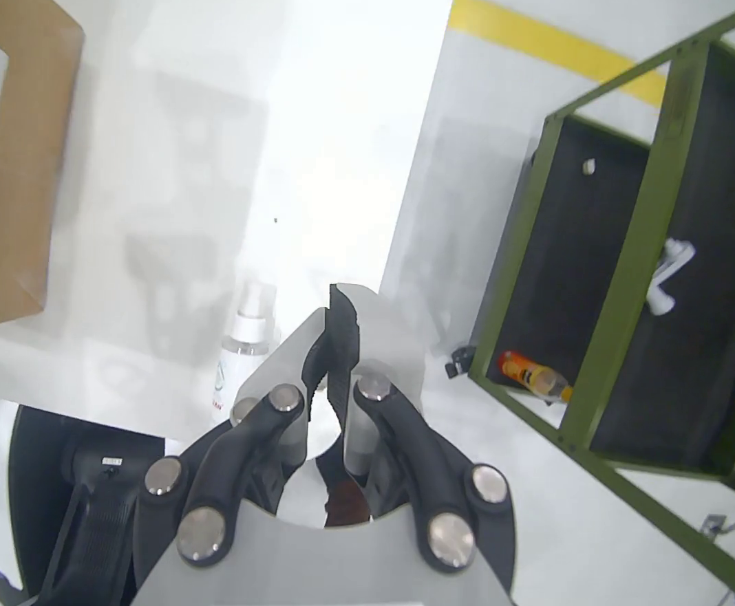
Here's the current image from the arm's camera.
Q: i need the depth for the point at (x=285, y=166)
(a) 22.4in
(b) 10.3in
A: b
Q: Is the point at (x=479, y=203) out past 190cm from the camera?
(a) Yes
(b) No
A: b
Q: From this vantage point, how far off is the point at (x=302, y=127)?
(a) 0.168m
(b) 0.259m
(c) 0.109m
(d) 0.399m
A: b
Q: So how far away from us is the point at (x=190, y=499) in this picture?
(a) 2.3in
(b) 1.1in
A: a
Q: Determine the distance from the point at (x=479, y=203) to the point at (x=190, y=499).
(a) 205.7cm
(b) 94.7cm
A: b
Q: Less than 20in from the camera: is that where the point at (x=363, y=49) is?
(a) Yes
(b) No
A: a
